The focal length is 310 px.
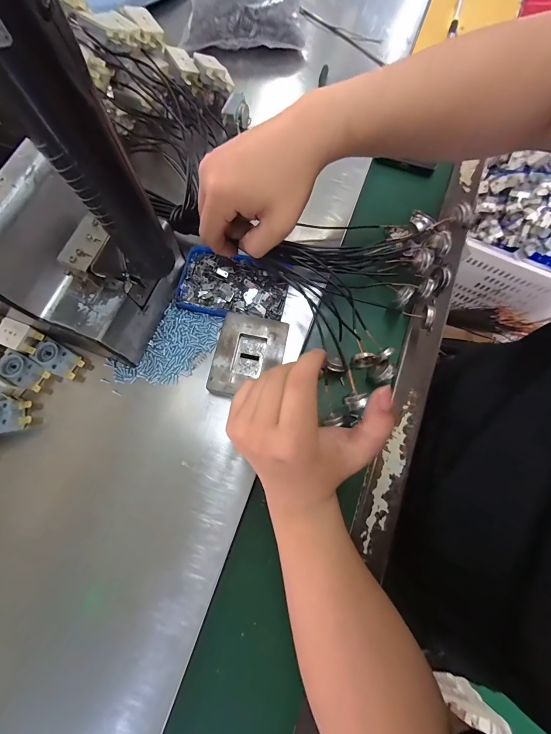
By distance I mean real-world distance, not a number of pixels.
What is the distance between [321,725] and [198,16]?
765 mm

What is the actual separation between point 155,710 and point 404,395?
34.3cm

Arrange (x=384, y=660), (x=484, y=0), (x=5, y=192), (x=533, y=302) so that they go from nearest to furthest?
(x=5, y=192) → (x=384, y=660) → (x=484, y=0) → (x=533, y=302)

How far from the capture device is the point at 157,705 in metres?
0.250

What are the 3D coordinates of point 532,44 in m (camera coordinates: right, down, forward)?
(0.189, -0.238, 0.228)

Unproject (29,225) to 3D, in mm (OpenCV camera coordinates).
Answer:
(-169, -98, 207)

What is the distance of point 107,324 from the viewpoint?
24.4 cm

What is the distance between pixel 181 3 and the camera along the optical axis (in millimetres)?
449

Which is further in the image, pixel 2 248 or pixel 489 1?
pixel 489 1

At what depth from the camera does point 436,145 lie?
0.917ft

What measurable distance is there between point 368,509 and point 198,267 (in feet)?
0.984

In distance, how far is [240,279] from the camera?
1.081ft

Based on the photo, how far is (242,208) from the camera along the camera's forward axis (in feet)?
0.801

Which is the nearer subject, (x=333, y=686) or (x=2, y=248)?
(x=2, y=248)

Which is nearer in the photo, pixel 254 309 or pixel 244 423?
pixel 244 423

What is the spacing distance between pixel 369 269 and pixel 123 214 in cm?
23.8

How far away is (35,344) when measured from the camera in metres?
0.306

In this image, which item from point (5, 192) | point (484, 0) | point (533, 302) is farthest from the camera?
point (533, 302)

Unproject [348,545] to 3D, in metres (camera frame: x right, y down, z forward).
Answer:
(0.059, 0.142, 0.256)

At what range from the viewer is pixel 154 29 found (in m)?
0.329

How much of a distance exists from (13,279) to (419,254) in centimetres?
35.2

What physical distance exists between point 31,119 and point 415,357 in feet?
1.127

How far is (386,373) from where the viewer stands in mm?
313
